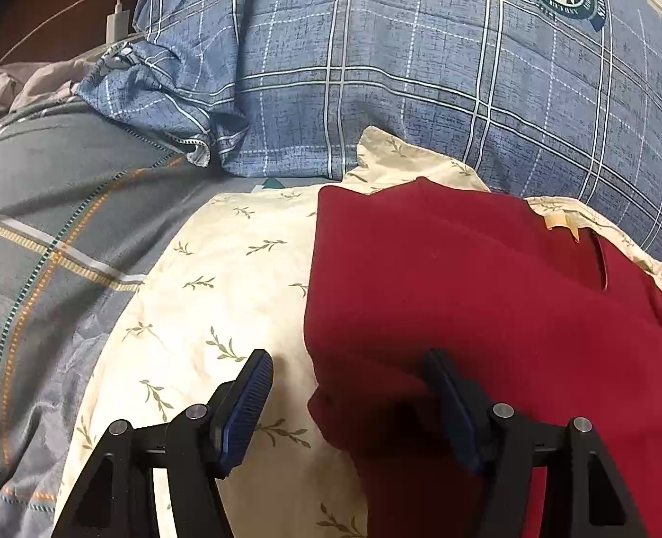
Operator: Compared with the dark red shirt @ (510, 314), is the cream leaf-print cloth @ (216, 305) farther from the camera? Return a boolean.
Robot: True
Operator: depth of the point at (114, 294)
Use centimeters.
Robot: ~17.8 centimeters
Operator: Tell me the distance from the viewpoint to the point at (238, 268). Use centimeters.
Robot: ~17.9 centimeters
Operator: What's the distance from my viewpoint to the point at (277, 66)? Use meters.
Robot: ~0.244 meters
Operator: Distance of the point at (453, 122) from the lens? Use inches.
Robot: ~9.3 inches
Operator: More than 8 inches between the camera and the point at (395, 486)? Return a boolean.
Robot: False
